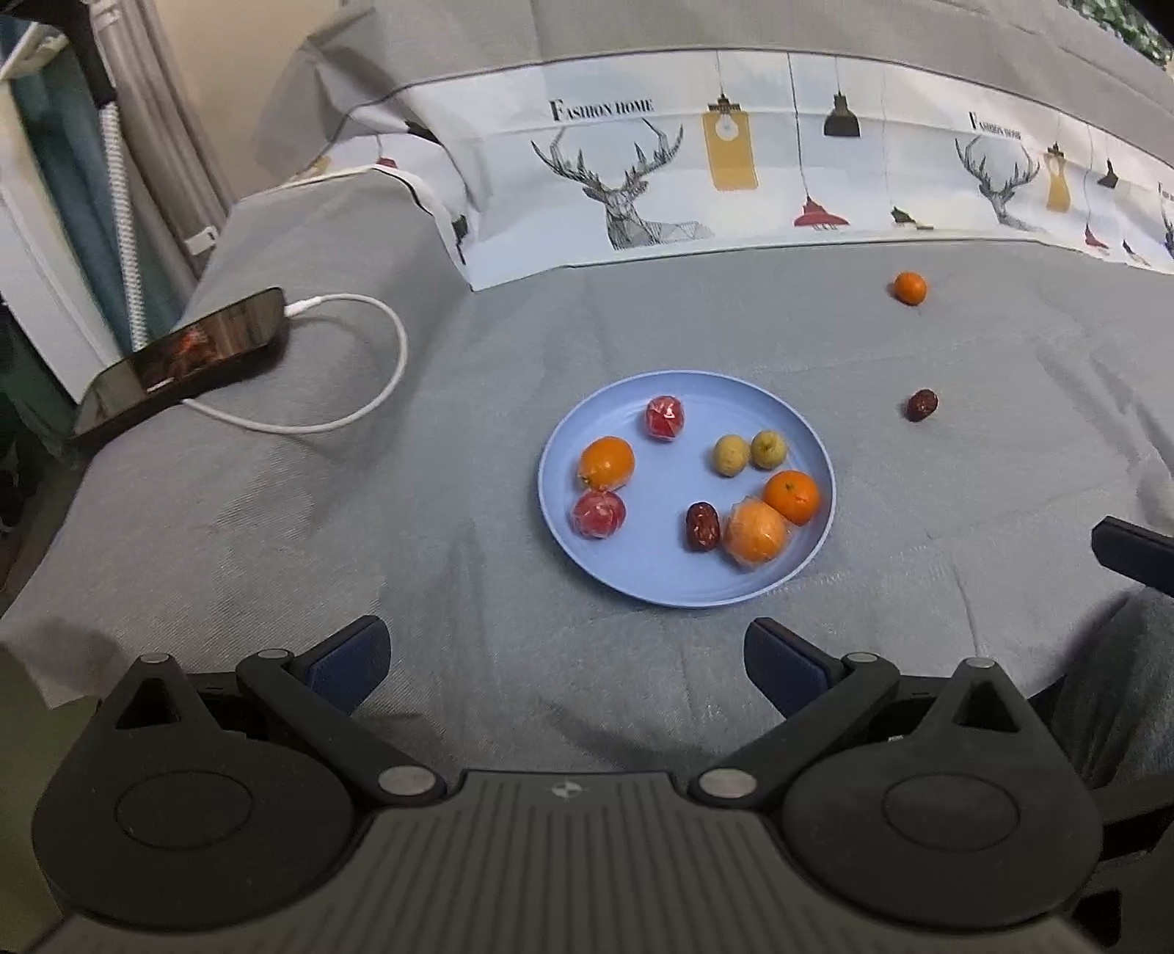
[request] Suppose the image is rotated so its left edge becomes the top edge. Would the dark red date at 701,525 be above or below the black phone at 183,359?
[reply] below
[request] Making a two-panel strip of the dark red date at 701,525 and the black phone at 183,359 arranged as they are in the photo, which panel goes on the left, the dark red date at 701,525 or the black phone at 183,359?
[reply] the black phone
